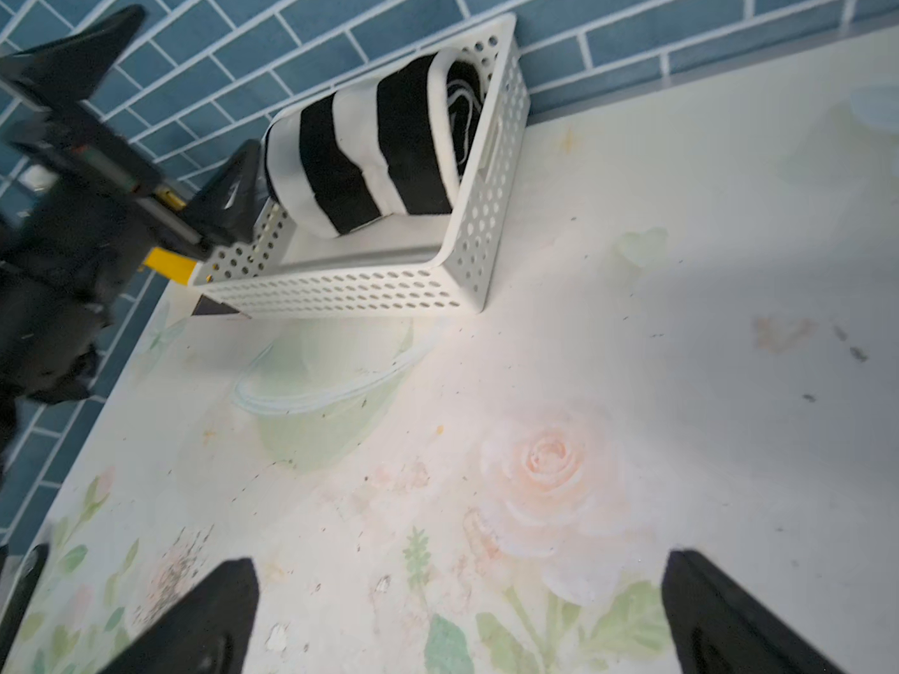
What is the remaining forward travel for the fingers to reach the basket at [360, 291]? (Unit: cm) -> 29.3 centimeters more.
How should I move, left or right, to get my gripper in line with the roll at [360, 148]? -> Left.
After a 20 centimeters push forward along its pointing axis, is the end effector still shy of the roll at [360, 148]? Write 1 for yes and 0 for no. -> 1
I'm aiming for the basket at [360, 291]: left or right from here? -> Looks like left.
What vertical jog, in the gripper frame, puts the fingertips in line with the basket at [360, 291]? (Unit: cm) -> You'd move 6.1 centimeters down.
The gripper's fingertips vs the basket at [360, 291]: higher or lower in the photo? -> The gripper's fingertips are lower in the photo.
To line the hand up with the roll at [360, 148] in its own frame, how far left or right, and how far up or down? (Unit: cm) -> Go 8.4 centimeters left and 4.4 centimeters up.
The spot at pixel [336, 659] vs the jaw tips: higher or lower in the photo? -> The spot at pixel [336, 659] is lower in the photo.
